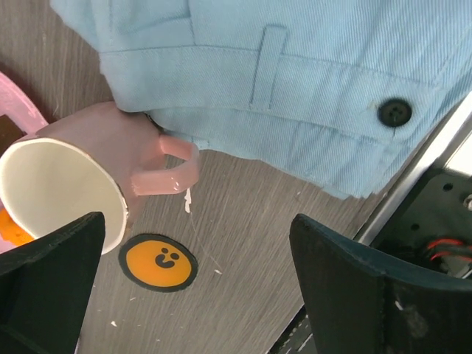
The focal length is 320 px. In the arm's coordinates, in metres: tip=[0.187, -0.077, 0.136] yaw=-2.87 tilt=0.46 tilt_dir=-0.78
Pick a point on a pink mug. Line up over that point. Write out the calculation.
Pink mug: at (85, 166)
Spot straight below the gripper: (229, 144)
Gap right in the image ≈ -0.066 m
Gap up in the image ≈ 0.013 m (as if seen from straight overhead; perspective puts the point's pixel below the landing spot)
Image right, in the arm's axes = (cos(yaw), sin(yaw)) = (cos(-2.87), sin(-2.87)) = (-0.963, -0.268)
Image up, in the arm's axes = (-sin(yaw), cos(yaw)) = (0.268, -0.963)
Move = gap right · image right + gap up · image up = -0.066 · (-0.963, -0.268) + 0.013 · (0.268, -0.963) = (0.067, 0.005) m
Goal = tip + move = (0.187, -0.077) + (0.067, 0.005) = (0.254, -0.072) m
Distance to move = √(0.067² + 0.005²) = 0.067 m
Already lined up (within 0.02 m)? 0.067 ≥ 0.02, so no
